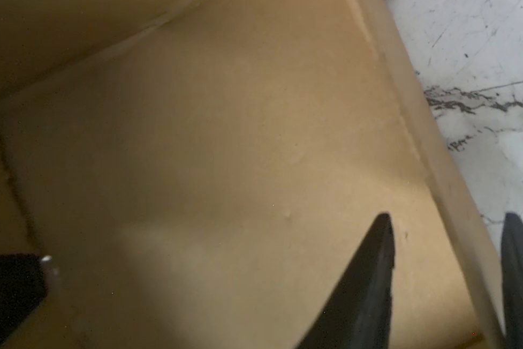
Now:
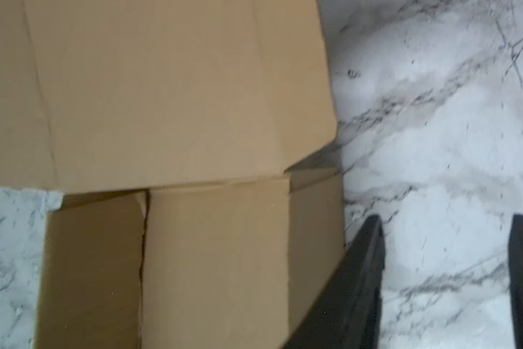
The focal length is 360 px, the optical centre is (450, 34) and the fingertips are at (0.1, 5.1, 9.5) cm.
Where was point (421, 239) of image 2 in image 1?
[433, 35]
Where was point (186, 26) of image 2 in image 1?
out of view
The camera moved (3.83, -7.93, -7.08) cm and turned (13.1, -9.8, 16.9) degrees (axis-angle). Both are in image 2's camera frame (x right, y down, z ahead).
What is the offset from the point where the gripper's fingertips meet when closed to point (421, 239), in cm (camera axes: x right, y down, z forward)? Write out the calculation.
In image 1: (433, 35)
Lens distortion: small, but non-square pixels can throw off triangulation
Depth ≈ 20.4 cm
Right of the camera ≈ -1.6 cm
Down from the camera ≈ 10.9 cm
Offset = (right, down, depth) − fingertips = (-1.6, 10.9, 20.4) − (0.1, 5.1, 9.5) = (-1.7, 5.8, 10.9) cm
Would the fingertips close on that exact spot? no
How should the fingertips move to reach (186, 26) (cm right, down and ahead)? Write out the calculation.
In image 1: out of view, so can't triangulate
Depth ≈ 17.2 cm
Right of the camera = (x − centre x) × depth / focal length = (186 − 450) × 17.2 / 360 = -12.6 cm
Down from the camera = (y − centre y) × depth / focal length = (26 − 34) × 17.2 / 360 = -0.4 cm
Offset = (right, down, depth) − fingertips = (-12.6, -0.4, 17.2) − (0.1, 5.1, 9.5) = (-12.7, -5.5, 7.7) cm
Would the fingertips close on that exact spot? no
